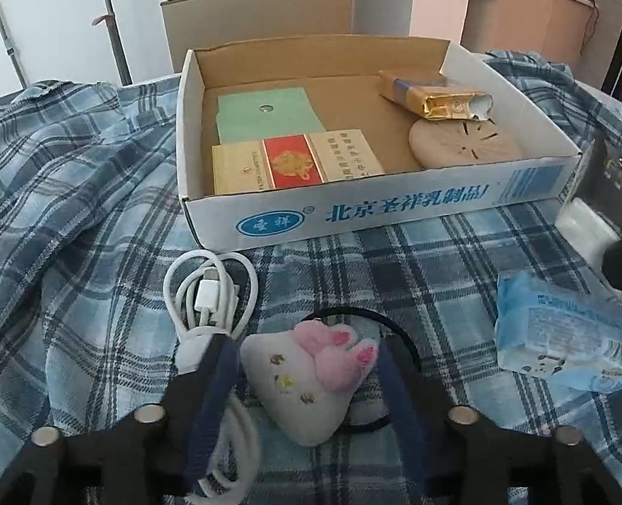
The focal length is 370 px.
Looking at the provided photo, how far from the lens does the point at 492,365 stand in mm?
145

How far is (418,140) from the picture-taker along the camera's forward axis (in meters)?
0.222

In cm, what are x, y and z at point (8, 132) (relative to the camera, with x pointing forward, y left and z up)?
(21.4, 24.8, 9.8)

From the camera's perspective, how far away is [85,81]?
47.04 inches

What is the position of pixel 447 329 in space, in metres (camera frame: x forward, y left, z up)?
(0.157, -0.062, -0.035)

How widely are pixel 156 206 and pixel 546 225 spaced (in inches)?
9.48

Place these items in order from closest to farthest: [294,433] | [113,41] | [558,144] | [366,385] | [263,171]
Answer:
1. [294,433]
2. [366,385]
3. [263,171]
4. [558,144]
5. [113,41]

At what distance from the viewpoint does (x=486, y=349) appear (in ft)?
0.493

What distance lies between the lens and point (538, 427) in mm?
124

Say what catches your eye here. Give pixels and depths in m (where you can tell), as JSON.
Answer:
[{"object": "small plush toy", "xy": [308, 378], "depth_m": 0.117}, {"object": "coiled white cable", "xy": [212, 300]}, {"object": "plaid cloth", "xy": [8, 228], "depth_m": 0.163}, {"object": "shallow cardboard box", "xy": [367, 204], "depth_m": 0.174}]

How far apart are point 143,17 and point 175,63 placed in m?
0.521

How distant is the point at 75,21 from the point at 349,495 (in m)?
1.597

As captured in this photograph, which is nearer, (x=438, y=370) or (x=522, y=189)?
(x=438, y=370)

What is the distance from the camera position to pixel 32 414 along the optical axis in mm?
116

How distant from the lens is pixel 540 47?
1.192 m

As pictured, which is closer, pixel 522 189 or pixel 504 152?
pixel 522 189

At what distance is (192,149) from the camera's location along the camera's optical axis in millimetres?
186

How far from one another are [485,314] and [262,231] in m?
0.115
